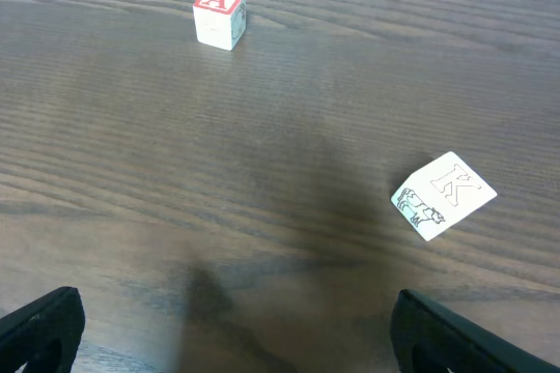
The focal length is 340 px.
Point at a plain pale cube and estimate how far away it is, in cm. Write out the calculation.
Position in the image: (221, 17)
Endpoints: (195, 25), (245, 25)
Apparent size = 245 - 195 = 50 px
Real size ≈ 3.8 cm
Distance = focal length × real size / apparent size = 340 × 3.8 / 50 = 25.8 cm
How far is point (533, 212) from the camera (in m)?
0.191
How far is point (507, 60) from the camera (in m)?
0.247
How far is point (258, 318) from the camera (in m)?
0.170
